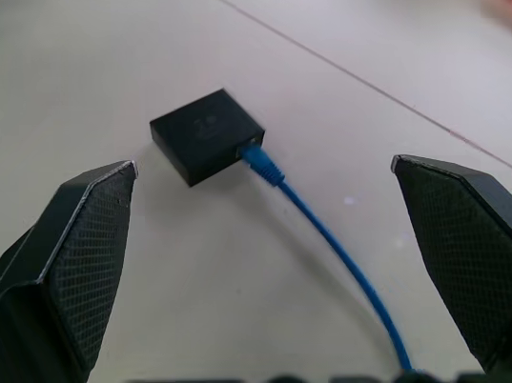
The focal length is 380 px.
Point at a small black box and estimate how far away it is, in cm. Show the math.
Location: (201, 135)
Edge pixels: (167, 156), (245, 112)
Size in the image = √((245 − 167)² + (156 − 112)²) = 90 px
Real size ≈ 5.3 cm
Depth = focal length × real size / size in the image = 380 × 5.3 / 90 = 22.4 cm
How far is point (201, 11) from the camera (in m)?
0.339
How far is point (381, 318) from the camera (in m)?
0.167
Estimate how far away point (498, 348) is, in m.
0.064
